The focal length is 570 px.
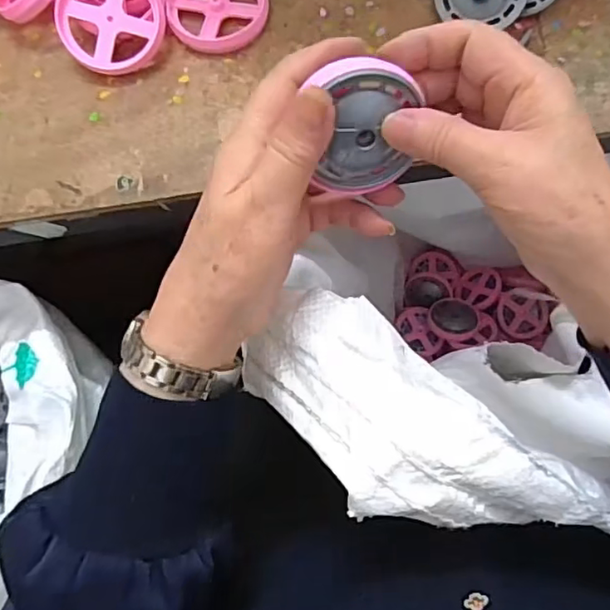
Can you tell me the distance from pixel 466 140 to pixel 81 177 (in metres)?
0.234

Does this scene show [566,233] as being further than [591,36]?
No

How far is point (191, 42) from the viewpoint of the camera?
1.193 feet

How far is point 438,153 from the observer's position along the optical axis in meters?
0.237

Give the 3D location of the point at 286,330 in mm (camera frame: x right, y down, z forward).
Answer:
(-9, 13, 302)

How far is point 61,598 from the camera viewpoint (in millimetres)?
250

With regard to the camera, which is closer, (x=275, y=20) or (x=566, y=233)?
(x=566, y=233)

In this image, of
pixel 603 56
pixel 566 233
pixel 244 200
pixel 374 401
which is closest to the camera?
pixel 566 233

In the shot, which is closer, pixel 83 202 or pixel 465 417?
pixel 465 417

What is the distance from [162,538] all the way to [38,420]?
0.560 feet

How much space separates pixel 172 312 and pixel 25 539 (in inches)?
4.65

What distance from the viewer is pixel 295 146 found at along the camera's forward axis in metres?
0.228

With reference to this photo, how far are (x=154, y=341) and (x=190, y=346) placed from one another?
0.017 metres

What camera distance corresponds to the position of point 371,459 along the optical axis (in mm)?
252

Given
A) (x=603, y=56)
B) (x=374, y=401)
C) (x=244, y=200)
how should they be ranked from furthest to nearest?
(x=603, y=56) > (x=374, y=401) > (x=244, y=200)

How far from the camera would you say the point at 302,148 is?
22.9cm

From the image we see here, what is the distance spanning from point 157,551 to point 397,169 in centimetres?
20.6

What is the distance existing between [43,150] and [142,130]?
0.061 m

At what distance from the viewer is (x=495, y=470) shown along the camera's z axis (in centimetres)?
24.3

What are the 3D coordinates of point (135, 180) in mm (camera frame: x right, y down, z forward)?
(-100, -74, 344)

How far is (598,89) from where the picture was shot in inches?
13.10

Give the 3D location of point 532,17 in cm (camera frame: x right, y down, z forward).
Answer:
(14.9, -19.0, 35.3)

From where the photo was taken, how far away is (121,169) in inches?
13.68
